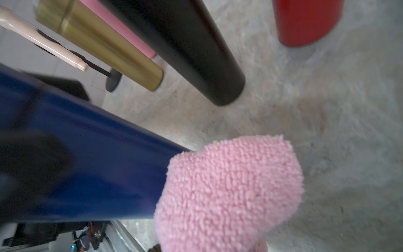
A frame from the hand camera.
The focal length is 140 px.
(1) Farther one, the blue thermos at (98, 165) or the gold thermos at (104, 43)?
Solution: The gold thermos sits farther back.
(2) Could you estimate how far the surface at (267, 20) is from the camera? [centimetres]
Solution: Roughly 23.1 cm.
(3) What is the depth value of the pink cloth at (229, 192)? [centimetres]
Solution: Close to 5.4 cm.
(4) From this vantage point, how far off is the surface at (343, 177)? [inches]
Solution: About 5.4 in.
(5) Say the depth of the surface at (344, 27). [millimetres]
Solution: Depth: 166 mm.
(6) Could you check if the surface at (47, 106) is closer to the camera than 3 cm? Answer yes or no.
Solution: No
